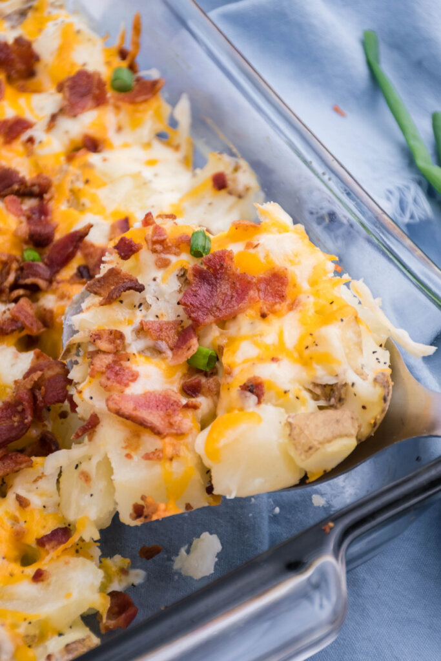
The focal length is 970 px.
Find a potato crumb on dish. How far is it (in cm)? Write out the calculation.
Pixel: (199, 556)
Edge pixels: (182, 574), (218, 538)
Span in the image = √((218 − 182)² + (574 − 538)²) = 51 px
Real span ≈ 1.8 cm
Distance = focal length × real span ÷ span in the image = 970 × 1.8 ÷ 51 = 34.2 cm
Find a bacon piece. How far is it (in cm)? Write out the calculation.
Pixel: (152, 410)
Edge pixels: (106, 400), (190, 420)
Span in the image = √((190 − 106)² + (420 − 400)²) = 86 px
Real span ≈ 2.6 cm
Distance = focal length × real span ÷ span in the image = 970 × 2.6 ÷ 86 = 29.3 cm
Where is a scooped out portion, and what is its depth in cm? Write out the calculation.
Pixel: (250, 375)
Edge pixels: (79, 406), (378, 325)
Span in the image = √((378 − 79)² + (406 − 325)²) = 310 px
Real span ≈ 9.7 cm
Distance = focal length × real span ÷ span in the image = 970 × 9.7 ÷ 310 = 30.4 cm
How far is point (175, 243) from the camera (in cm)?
32.5
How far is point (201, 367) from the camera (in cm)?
30.7
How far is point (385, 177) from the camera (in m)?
0.438
